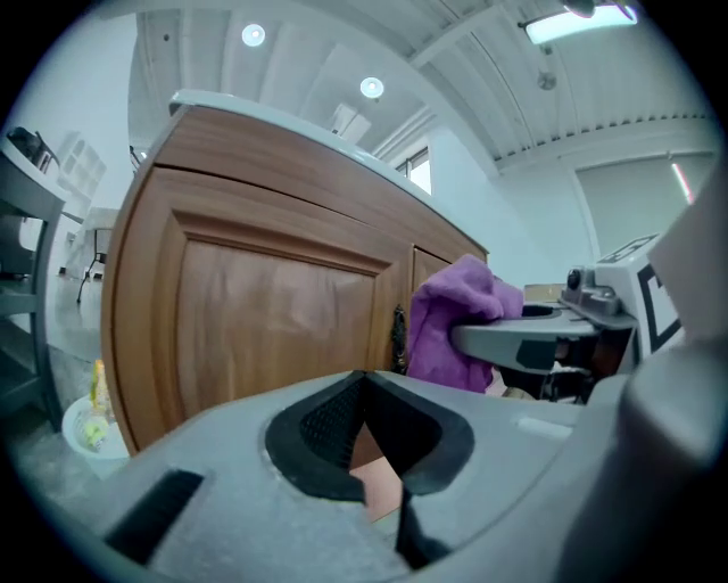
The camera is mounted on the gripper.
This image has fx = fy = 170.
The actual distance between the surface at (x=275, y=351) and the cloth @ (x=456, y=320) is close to 15cm.
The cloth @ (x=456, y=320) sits 12cm from the camera.
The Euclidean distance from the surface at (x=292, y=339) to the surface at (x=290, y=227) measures 9cm.
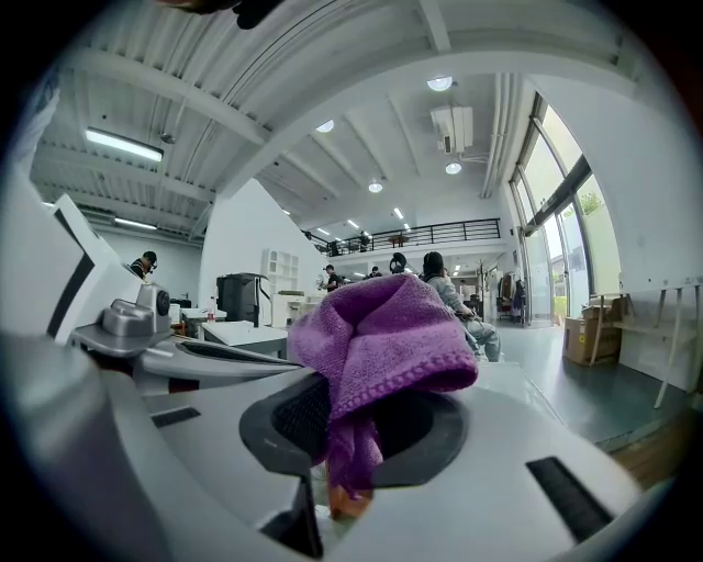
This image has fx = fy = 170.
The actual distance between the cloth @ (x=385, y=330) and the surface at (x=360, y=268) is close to 732cm.
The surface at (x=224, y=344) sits 79cm from the camera.
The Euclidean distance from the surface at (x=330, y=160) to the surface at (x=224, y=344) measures 699cm.
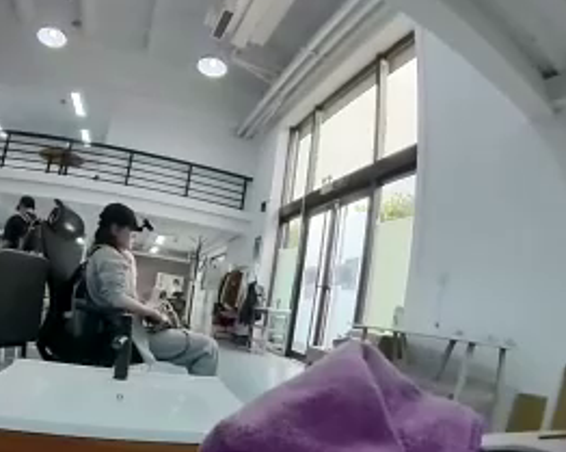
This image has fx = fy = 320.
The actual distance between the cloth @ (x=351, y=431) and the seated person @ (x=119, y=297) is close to 147cm.
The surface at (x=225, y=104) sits 738cm from the camera.
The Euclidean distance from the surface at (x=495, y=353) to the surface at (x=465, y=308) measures 48cm.
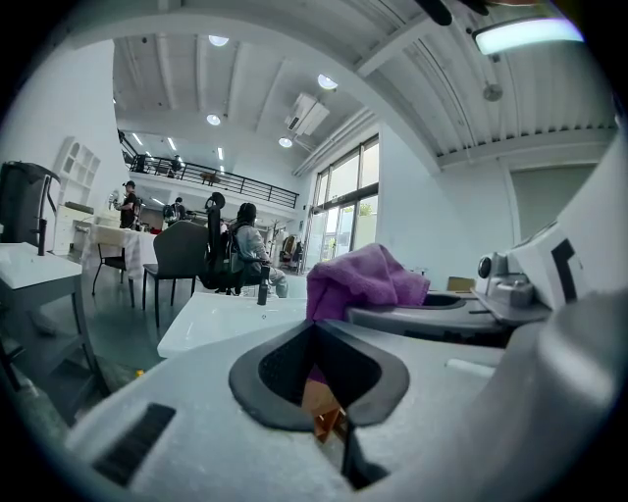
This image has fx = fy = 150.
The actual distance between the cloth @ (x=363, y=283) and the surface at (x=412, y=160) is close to 346cm.
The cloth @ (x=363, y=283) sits 9cm from the camera.
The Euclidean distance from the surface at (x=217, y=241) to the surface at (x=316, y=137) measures 581cm.
